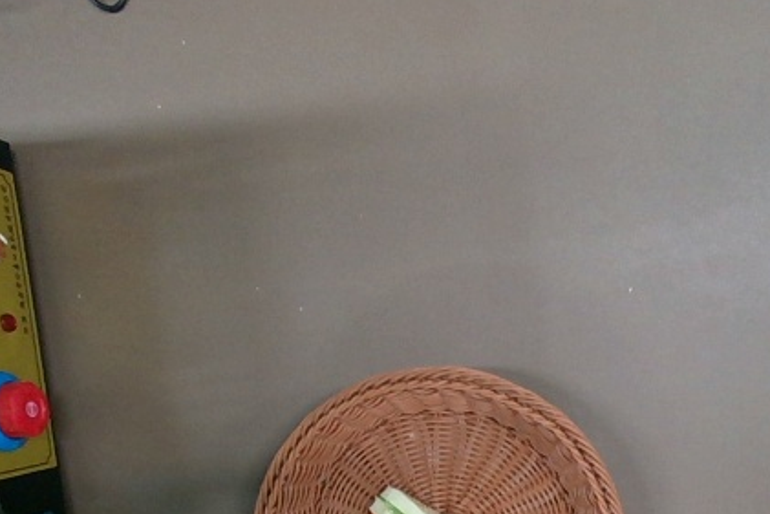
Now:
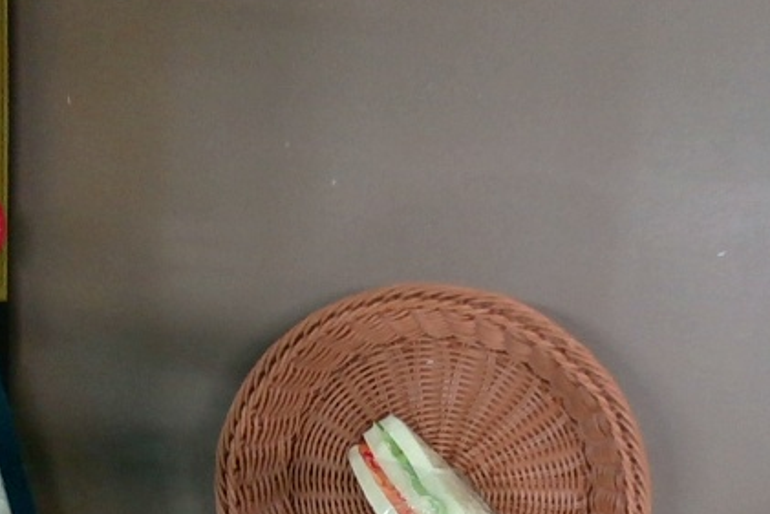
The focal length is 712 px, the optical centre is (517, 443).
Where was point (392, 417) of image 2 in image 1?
[390, 489]
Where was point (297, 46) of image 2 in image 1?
[249, 211]
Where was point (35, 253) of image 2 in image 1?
[72, 423]
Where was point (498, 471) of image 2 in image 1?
[489, 513]
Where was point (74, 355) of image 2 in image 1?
[117, 500]
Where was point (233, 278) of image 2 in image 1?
[235, 406]
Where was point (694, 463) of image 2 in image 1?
[655, 468]
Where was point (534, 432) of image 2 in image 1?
[512, 473]
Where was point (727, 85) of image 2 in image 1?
[597, 157]
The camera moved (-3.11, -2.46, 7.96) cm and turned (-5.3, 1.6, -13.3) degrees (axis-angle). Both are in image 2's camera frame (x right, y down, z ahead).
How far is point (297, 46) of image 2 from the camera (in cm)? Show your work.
Same point in image 1: (249, 211)
Lens distortion: small
Without the rotation = (249, 211) rotated by (5.3, -1.6, 13.3) degrees = (287, 72)
Disparity in y = 72 - 46 = 26 px
Pixels from centre = 72 - 443 = -371 px
Depth = (focal length * move down - pixels from centre * move ahead) / disparity = (712 * (-2.46) - (-371) * 7.96) / 26 = (-1751.52 - (-2953.16)) / 26 = 1201.64 / 26 = 46.2 cm
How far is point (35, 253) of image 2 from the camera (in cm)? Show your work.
Same point in image 1: (72, 423)
Lens distortion: small
Without the rotation = (72, 423) rotated by (5.3, -1.6, 13.3) degrees = (63, 248)
Disparity in x = 63 - 35 = 28 px
Pixels from centre = 63 - 517 = -454 px
Depth = (focal length * move right - pixels from centre * move ahead) / disparity = (712 * (-3.11) - (-454) * 7.96) / 28 = (-2214.32 - (-3613.84)) / 28 = 1399.52 / 28 = 50.0 cm
